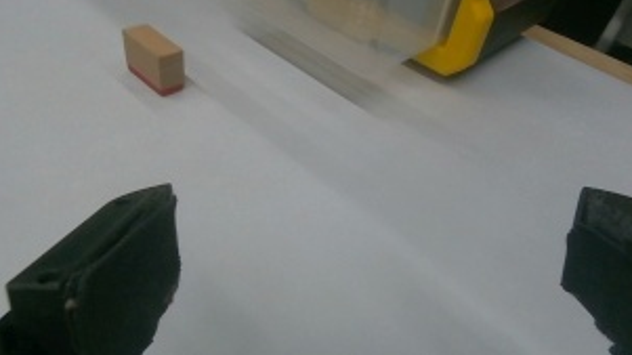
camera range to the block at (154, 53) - 23 centimetres.
